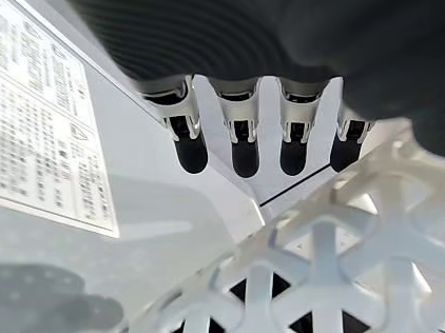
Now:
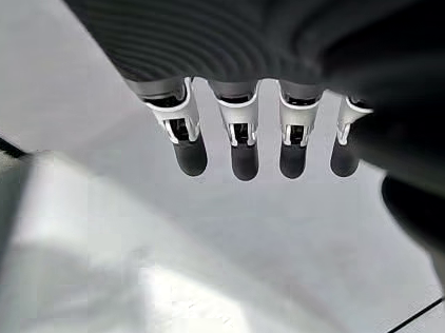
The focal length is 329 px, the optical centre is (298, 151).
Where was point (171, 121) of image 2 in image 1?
on the gripper
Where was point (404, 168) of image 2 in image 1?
on the gripper
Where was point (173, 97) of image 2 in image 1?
on the gripper
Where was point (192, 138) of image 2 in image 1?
on the gripper
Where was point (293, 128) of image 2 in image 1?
on the gripper
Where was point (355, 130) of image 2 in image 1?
on the gripper
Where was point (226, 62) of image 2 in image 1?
on the gripper
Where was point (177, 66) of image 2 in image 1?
on the gripper
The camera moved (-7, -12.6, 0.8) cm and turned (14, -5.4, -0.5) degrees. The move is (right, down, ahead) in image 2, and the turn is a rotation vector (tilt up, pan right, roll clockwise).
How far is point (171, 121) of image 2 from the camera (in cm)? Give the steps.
In image 1: it moves with the camera, so can't triangulate
Estimated depth ≈ 13.3 cm
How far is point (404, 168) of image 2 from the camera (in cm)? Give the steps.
In image 1: it moves with the camera, so can't triangulate
Estimated depth ≈ 7.0 cm
